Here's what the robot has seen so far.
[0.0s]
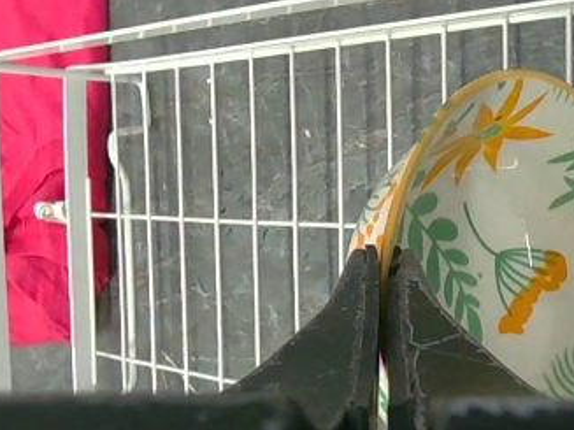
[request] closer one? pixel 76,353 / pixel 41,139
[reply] pixel 76,353
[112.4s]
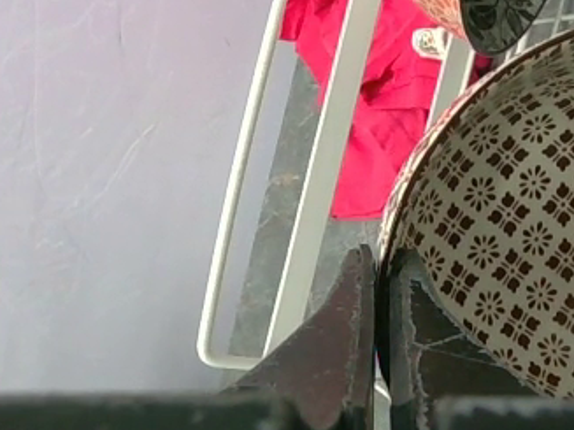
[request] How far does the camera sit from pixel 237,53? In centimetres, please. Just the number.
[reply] 68.2
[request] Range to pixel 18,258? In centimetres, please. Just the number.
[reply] 66.2
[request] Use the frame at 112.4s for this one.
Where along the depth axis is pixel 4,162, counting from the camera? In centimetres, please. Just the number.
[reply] 64.2
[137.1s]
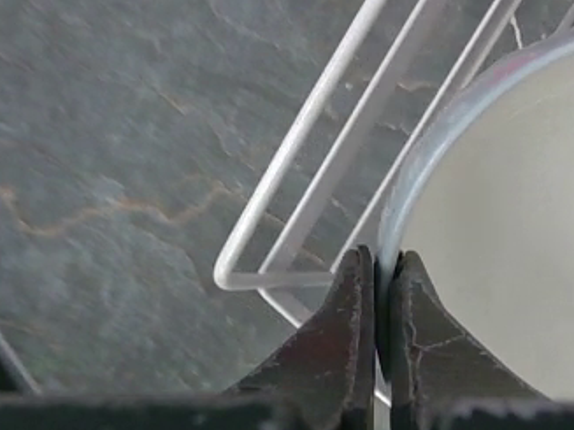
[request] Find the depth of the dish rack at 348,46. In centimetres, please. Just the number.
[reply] 17.9
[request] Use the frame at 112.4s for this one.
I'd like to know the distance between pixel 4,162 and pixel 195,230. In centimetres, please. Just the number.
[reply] 18.0
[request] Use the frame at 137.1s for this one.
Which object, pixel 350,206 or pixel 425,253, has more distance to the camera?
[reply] pixel 350,206
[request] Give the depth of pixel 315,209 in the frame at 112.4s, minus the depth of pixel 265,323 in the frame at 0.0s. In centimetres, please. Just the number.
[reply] -11.6
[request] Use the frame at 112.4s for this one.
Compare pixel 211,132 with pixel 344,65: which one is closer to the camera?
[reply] pixel 344,65
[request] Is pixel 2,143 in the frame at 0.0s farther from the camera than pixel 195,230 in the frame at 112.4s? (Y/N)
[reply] N
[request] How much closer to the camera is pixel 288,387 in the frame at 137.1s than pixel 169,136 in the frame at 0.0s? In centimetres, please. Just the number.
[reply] 36.5
